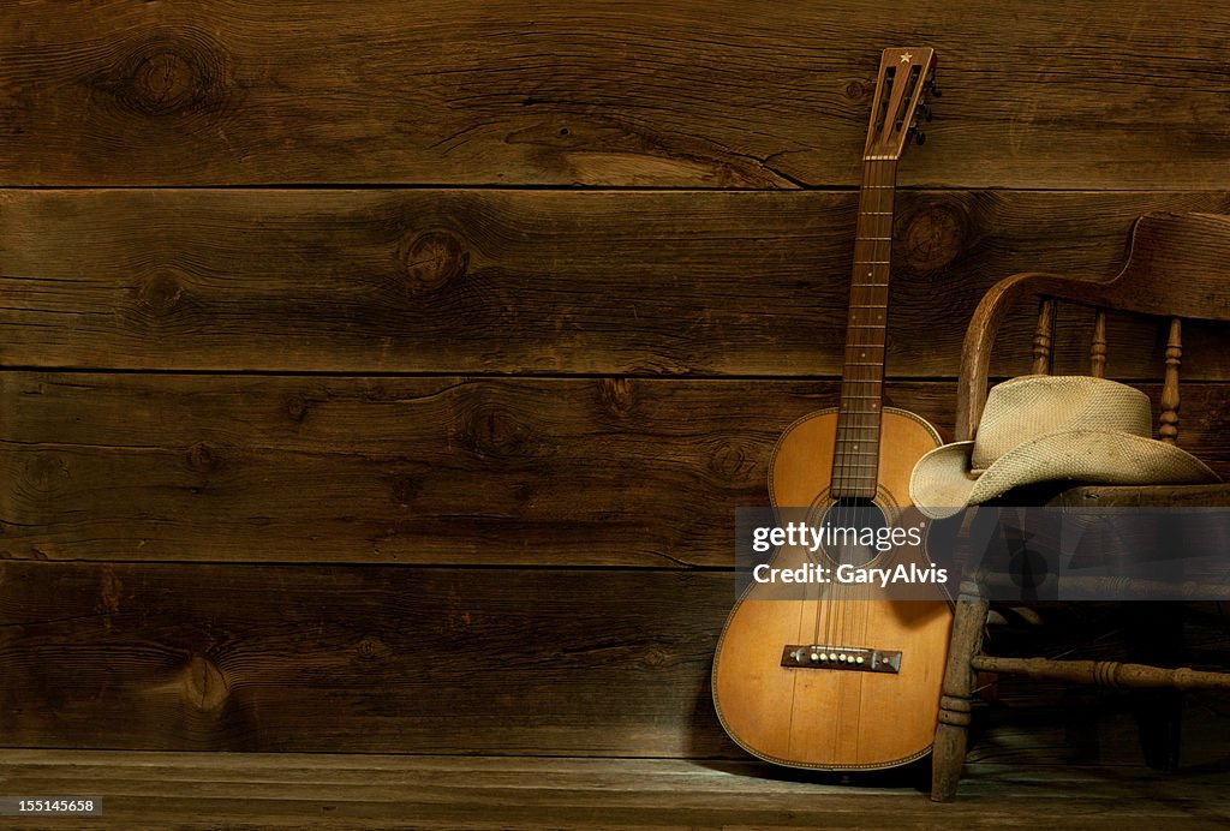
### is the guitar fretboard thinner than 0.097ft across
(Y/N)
N

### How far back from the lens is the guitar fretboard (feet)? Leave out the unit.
8.1

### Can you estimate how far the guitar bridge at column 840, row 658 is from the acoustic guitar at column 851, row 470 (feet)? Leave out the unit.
0.8

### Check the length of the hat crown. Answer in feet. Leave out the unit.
0.7

